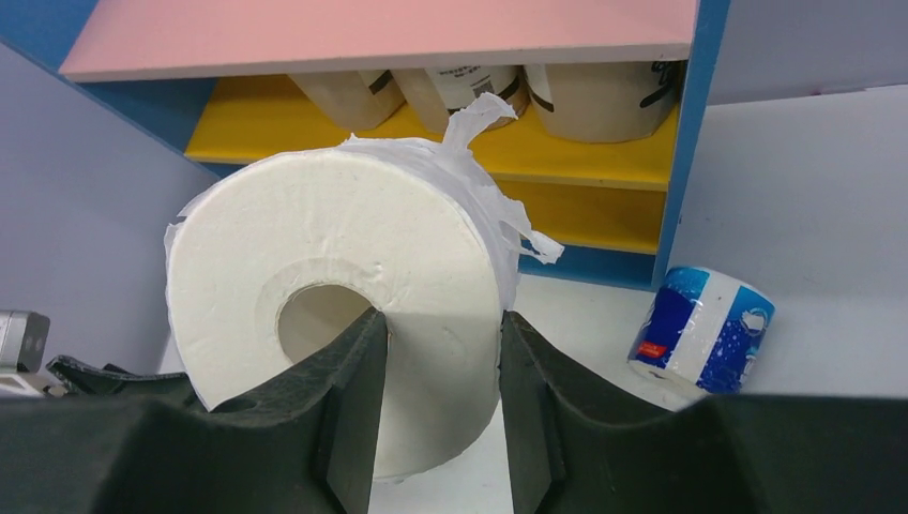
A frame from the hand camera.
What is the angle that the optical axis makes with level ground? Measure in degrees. approx. 62°
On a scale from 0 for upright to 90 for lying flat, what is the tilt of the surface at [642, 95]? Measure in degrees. approx. 4°
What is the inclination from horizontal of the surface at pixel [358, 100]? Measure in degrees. approx. 89°
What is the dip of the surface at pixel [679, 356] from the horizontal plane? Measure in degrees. approx. 3°
